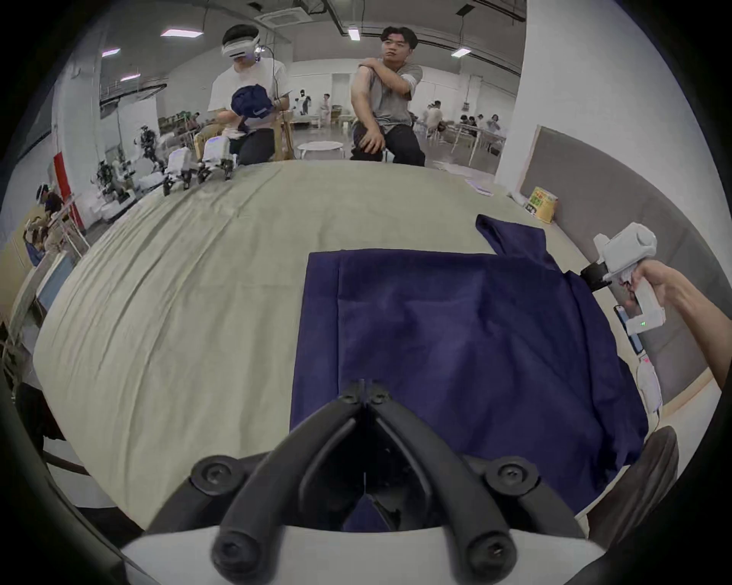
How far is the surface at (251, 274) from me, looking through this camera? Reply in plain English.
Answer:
The estimated depth of the surface at (251, 274) from the camera is 30.6cm.
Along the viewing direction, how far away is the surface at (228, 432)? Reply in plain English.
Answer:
The surface at (228, 432) lies at roughly 16.1cm from the camera.
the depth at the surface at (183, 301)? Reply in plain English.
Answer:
The z-distance from the camera to the surface at (183, 301) is 25.8cm.
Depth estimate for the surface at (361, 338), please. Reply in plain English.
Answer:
Relative to the camera, the surface at (361, 338) sits at a depth of 24.1cm.
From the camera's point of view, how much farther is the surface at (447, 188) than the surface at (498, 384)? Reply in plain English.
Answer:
Taking the surface at (498, 384) as the reference, the surface at (447, 188) is farther away by 44.3cm.
